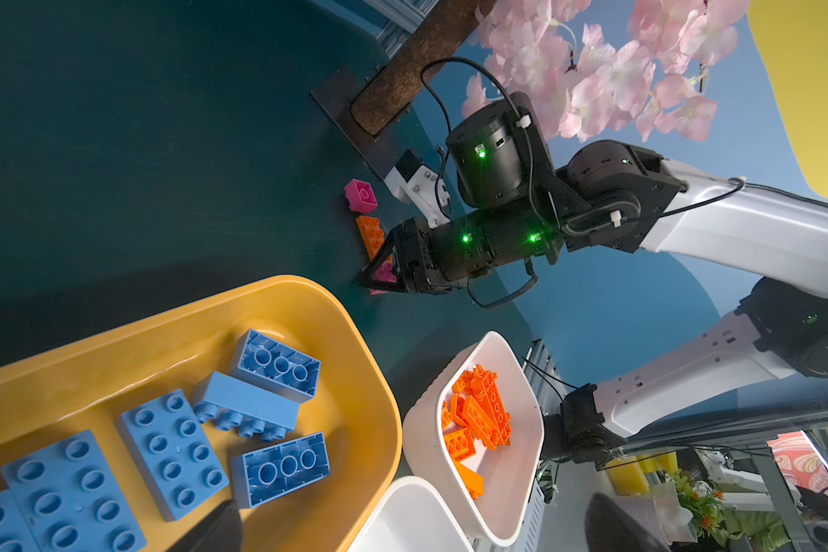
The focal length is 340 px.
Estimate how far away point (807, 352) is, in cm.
31.7
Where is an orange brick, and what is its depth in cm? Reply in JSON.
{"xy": [458, 441], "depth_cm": 41.8}
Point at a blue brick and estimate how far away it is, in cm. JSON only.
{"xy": [169, 447], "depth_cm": 19.5}
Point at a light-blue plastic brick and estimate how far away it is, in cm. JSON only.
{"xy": [274, 470], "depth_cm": 23.5}
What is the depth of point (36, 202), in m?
0.206
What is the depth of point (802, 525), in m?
0.663
